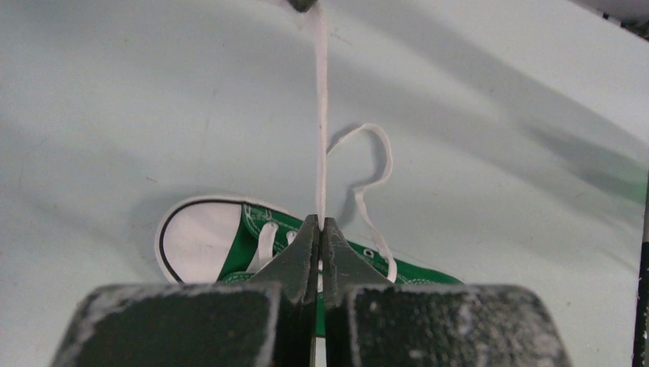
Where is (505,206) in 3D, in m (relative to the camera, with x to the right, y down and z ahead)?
(0.182, 0.023, 0.333)

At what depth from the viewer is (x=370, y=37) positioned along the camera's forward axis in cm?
36.8

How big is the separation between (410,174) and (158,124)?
9.44 inches

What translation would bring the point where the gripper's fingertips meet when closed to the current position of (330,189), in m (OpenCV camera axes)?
(0.006, -0.013, 0.155)

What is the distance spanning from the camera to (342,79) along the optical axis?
344 millimetres

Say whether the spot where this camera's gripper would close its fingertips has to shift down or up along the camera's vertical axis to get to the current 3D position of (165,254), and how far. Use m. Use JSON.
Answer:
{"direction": "down", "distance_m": 0.031}

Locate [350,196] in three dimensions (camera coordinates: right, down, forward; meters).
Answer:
(0.022, 0.011, 0.306)

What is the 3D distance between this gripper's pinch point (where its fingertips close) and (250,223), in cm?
10.0

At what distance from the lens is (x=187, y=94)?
308 millimetres

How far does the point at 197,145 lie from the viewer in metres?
0.29

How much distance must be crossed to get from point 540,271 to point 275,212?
264 millimetres

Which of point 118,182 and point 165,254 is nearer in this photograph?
point 165,254

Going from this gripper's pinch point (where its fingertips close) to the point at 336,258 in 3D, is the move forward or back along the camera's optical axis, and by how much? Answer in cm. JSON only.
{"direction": "back", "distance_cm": 5.4}

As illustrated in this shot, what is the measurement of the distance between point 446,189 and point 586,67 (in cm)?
28.0

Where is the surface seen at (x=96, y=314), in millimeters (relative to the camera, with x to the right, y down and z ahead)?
(-23, 13, 32)

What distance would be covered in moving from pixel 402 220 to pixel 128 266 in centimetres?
23.3

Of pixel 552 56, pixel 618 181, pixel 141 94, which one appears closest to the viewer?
pixel 141 94

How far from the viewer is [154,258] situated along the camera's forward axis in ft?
0.85

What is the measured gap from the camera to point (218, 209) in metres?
0.24

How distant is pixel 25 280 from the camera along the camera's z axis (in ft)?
0.79

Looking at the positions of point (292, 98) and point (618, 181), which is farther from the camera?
point (618, 181)

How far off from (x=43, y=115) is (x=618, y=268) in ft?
1.85

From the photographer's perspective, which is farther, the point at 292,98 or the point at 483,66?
the point at 483,66

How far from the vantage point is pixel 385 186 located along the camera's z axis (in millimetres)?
315

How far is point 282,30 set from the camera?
0.35m

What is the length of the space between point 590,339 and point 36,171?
509 mm

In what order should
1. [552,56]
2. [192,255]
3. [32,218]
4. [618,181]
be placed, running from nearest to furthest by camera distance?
[192,255] < [32,218] < [618,181] < [552,56]
